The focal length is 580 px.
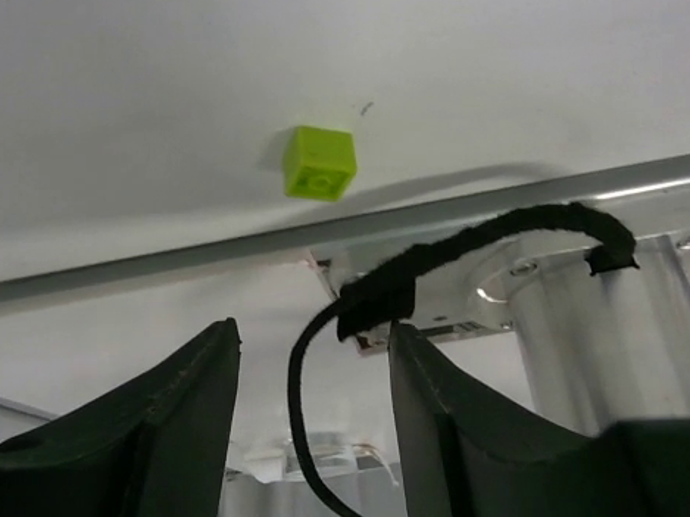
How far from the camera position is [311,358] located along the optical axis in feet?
1.037

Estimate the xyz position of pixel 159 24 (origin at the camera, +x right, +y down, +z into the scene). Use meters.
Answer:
(-0.038, -0.048, 0.117)

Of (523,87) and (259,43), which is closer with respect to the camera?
(259,43)

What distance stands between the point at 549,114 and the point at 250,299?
13.2 cm

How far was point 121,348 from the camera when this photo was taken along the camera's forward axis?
26.3cm

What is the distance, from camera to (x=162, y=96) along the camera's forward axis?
136 millimetres

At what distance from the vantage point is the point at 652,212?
0.198 m

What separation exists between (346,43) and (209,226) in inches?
3.40

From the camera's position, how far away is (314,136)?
15.2cm

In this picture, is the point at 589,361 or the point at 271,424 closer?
the point at 589,361

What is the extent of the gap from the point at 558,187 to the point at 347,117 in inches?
3.26

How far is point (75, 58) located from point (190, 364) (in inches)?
2.77

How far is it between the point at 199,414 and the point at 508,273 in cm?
13.1

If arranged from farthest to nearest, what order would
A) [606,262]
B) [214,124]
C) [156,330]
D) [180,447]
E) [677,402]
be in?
[156,330] → [606,262] → [677,402] → [214,124] → [180,447]

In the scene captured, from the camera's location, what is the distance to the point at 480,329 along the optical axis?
25.7 centimetres

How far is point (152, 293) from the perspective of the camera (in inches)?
8.50

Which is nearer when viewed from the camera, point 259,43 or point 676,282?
point 259,43

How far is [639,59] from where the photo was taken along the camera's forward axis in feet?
0.466

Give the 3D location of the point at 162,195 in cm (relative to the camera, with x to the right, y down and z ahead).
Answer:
(-5.5, -1.9, 17.2)

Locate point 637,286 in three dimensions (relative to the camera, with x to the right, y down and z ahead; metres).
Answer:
(0.101, 0.010, 0.199)

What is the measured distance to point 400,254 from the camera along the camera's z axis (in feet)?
0.684

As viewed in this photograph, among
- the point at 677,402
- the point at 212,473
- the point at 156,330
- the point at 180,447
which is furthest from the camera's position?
the point at 156,330

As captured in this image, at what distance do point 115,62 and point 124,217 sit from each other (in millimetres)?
67
